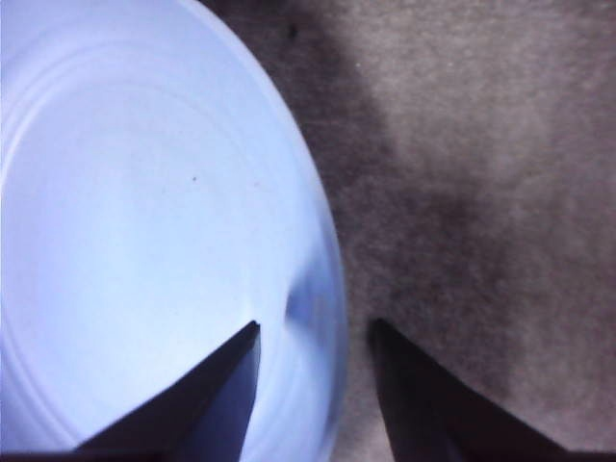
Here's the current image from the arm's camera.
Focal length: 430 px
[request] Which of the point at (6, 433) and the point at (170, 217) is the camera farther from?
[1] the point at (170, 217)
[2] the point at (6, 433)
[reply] [2] the point at (6, 433)
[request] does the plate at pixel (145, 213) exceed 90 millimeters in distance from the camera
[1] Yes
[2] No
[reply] [1] Yes
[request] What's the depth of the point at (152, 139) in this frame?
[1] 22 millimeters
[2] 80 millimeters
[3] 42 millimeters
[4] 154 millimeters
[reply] [4] 154 millimeters
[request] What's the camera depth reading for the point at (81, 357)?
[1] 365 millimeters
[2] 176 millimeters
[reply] [2] 176 millimeters
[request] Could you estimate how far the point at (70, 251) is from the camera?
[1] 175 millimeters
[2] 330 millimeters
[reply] [1] 175 millimeters
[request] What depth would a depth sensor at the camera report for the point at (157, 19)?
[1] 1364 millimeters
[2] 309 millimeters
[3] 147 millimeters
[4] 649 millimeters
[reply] [3] 147 millimeters
